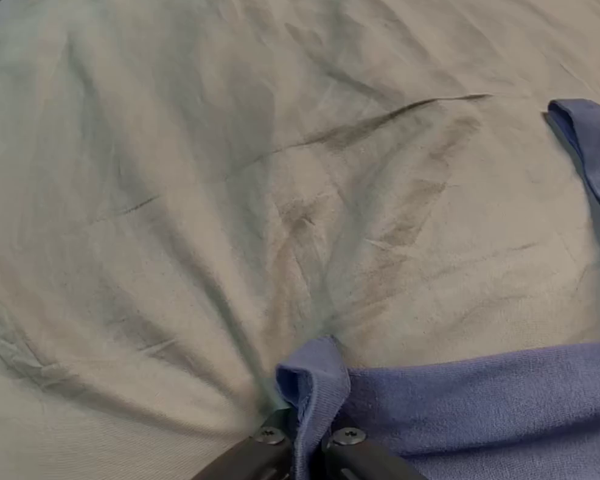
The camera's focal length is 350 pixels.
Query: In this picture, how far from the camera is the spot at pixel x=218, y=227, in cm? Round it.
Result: 11 centimeters.
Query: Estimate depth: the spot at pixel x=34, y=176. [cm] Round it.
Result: 13 centimeters.
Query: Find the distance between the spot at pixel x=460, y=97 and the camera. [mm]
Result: 121 millimeters.
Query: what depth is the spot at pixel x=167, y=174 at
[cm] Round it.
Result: 11 centimeters.
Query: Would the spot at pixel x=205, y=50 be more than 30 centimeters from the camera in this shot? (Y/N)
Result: N.
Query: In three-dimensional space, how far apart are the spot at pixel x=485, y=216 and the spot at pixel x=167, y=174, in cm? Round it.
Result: 11 centimeters.
